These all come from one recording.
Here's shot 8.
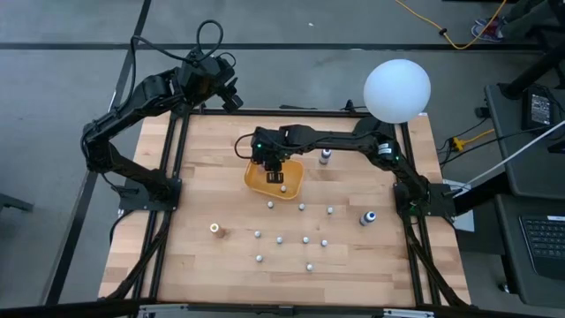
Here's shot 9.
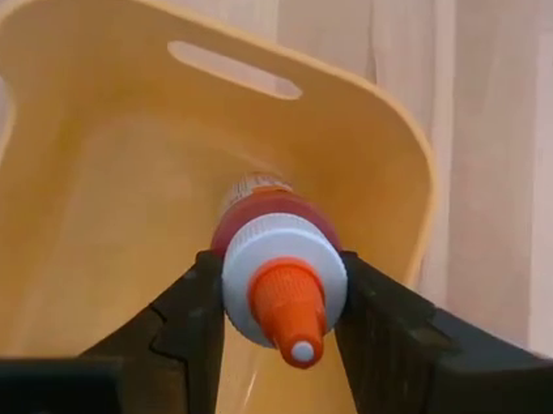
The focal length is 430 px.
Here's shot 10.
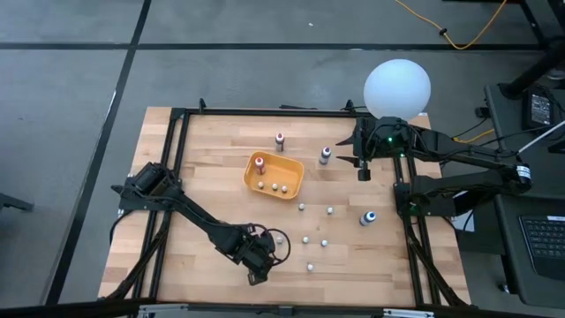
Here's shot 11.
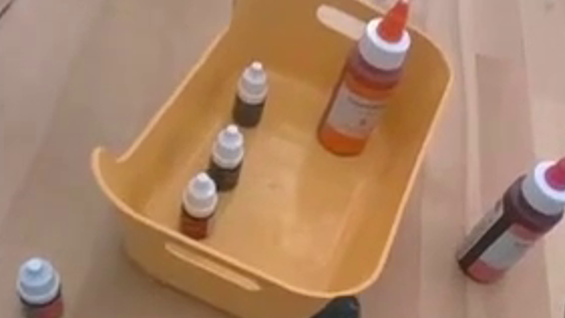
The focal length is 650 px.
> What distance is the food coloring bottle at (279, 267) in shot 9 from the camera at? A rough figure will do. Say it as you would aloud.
ninety millimetres
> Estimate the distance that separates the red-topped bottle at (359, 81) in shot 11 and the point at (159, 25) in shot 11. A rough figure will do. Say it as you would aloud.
one hundred sixty-two millimetres
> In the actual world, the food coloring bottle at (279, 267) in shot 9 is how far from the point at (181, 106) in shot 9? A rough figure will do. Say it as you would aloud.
one hundred twelve millimetres
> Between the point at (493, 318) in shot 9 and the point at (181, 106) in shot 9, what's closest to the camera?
the point at (181, 106) in shot 9
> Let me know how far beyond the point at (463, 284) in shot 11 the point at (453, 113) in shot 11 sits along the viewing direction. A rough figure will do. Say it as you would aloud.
ninety-one millimetres
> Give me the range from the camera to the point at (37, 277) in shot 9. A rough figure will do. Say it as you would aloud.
one hundred seventy-three millimetres
